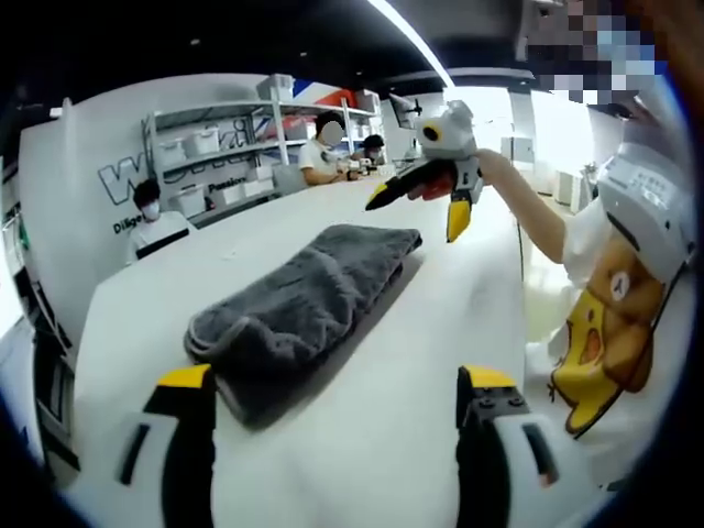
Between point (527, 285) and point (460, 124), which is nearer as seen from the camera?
point (460, 124)

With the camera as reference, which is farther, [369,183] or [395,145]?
[395,145]

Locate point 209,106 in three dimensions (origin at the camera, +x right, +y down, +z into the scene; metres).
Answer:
(-1.459, -1.667, 1.681)

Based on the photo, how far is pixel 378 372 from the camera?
0.623 ft

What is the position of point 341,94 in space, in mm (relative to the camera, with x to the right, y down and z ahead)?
(-133, -3547, 3876)

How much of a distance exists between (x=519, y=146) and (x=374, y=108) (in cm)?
348.9

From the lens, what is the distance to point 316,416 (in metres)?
0.156

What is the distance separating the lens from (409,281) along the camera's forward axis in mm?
318

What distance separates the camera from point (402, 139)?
189.58 inches

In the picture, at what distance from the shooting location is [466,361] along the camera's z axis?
0.590 ft

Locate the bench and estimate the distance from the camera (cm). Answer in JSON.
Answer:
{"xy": [440, 330], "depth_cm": 22.3}

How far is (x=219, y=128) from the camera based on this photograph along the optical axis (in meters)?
2.237

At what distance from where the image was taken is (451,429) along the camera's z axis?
12.5 centimetres

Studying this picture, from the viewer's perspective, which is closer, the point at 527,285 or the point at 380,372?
the point at 380,372

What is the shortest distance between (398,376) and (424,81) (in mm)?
6251

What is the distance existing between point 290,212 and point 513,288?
2.600 feet

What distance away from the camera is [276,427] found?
0.146 m

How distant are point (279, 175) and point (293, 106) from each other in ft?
4.040
